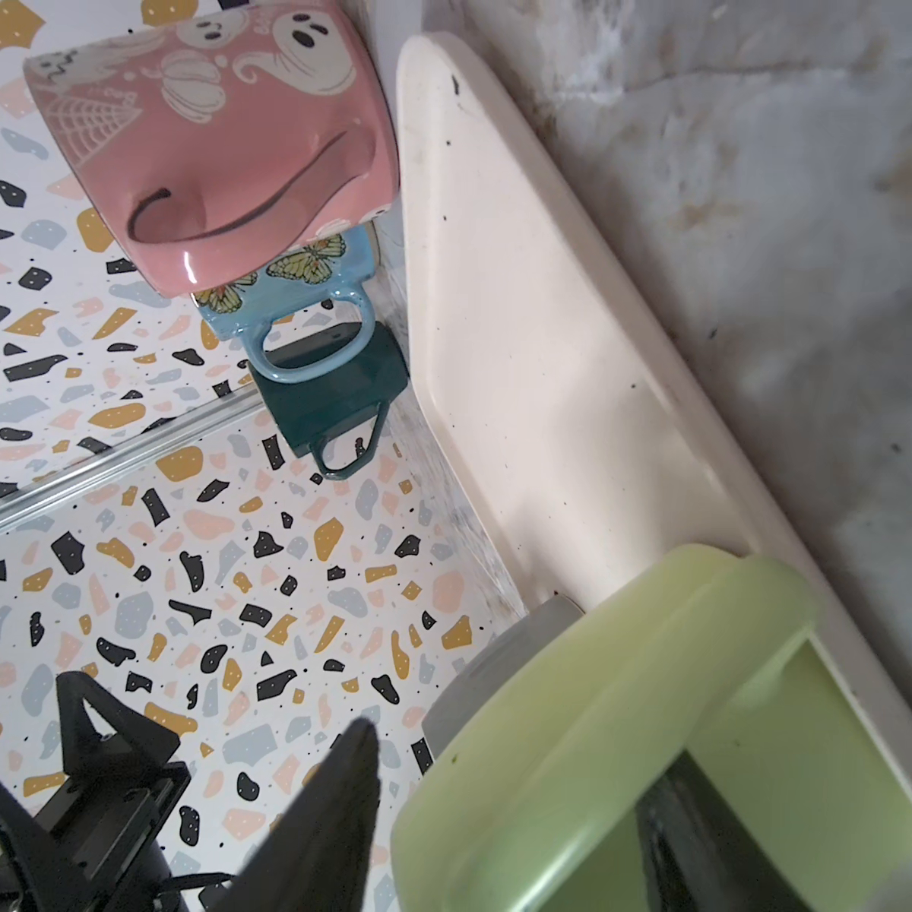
[request] Switching sharp focus from the pink mug @ (220, 121) to the blue butterfly mug @ (316, 273), should the focus distance move farther or nearer?
[reply] farther
[request] If the gripper must move toward the blue butterfly mug @ (316, 273), should it shift right or left in this view?
[reply] left
[request] Suppose a laser rangefinder on the camera measures both. Which reflection returns sooner, the pink mug @ (220, 121) or the blue butterfly mug @ (316, 273)?
[reply] the pink mug
